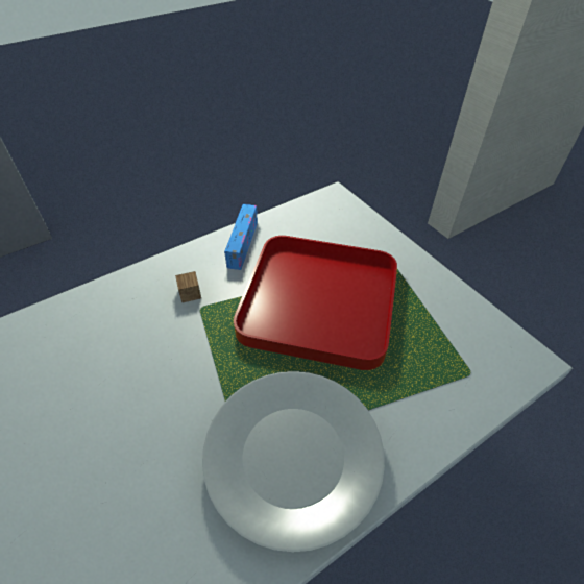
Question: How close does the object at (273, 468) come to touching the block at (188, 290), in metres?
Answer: 0.21 m

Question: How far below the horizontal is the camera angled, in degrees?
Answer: 48°

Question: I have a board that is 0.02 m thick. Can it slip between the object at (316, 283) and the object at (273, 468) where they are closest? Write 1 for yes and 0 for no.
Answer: 1

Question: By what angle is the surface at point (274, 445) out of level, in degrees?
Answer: 0°

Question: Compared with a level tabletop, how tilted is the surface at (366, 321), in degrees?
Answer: 0°

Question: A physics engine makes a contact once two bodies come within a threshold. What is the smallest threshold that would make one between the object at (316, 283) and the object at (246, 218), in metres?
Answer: 0.03 m

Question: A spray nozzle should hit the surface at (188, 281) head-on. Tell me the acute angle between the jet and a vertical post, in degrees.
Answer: 1°

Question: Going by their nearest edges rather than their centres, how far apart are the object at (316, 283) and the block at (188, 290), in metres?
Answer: 0.08 m

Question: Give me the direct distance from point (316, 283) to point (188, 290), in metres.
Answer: 0.23 m

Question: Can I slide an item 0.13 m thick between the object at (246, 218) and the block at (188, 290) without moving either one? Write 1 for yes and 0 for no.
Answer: 0

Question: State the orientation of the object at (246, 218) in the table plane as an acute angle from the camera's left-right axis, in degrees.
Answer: 80°

